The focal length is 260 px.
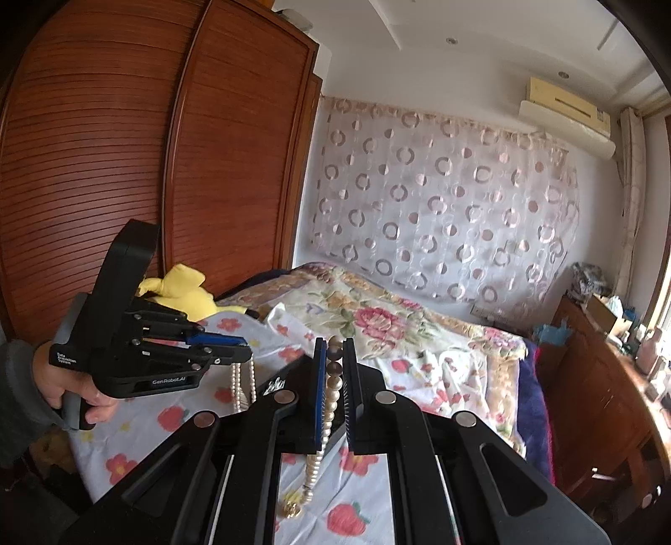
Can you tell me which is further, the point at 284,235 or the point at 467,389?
the point at 284,235

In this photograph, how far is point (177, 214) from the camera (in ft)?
2.694

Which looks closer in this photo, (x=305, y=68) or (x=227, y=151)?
(x=227, y=151)

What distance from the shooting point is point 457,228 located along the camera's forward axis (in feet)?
6.003

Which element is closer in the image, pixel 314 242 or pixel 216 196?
pixel 216 196

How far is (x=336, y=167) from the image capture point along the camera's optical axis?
215.3 cm

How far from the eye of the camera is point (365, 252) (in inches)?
88.92

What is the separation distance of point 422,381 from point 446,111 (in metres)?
1.968

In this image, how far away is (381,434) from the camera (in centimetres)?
6.9

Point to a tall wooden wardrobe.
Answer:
(105, 146)

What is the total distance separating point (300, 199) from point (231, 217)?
1.369 m

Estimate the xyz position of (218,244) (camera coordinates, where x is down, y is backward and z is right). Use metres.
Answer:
(-0.173, -1.071, -0.522)

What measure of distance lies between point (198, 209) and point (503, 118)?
215.8 centimetres

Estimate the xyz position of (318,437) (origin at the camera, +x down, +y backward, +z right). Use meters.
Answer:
(0.047, -0.068, -0.005)

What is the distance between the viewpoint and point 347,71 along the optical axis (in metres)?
1.819

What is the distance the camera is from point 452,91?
4.925 ft

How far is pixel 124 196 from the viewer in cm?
62.4

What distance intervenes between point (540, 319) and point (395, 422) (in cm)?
229.6
